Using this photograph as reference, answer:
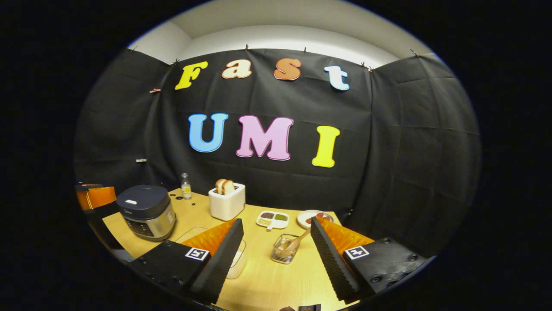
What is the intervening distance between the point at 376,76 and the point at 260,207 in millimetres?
1473

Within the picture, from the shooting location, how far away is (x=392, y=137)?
0.672 meters

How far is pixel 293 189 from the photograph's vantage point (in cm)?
89.5

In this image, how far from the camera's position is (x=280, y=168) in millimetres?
881

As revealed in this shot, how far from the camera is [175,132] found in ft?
2.733

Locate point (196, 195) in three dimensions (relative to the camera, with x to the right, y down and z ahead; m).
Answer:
(-0.568, 0.293, 0.819)

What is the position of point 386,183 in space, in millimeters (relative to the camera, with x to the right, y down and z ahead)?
(713, 179, 678)

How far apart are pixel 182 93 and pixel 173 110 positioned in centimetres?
17.4

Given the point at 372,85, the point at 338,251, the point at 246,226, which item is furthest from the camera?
the point at 372,85

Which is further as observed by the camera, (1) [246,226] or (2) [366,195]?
(2) [366,195]

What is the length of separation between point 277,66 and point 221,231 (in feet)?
3.595

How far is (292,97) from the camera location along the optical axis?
2.725 feet

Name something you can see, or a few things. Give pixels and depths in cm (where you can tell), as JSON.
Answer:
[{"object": "wire chopstick holder", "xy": [284, 255]}, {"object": "divided condiment dish", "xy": [271, 219], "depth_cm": 63.7}, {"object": "rice cooker", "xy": [146, 211]}, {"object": "wooden spoon", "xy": [296, 242], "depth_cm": 36.0}]

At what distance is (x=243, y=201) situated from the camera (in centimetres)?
72.5

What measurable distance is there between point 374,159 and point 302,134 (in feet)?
1.882

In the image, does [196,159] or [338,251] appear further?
[196,159]

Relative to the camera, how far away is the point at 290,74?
806mm

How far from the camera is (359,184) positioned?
89.8cm
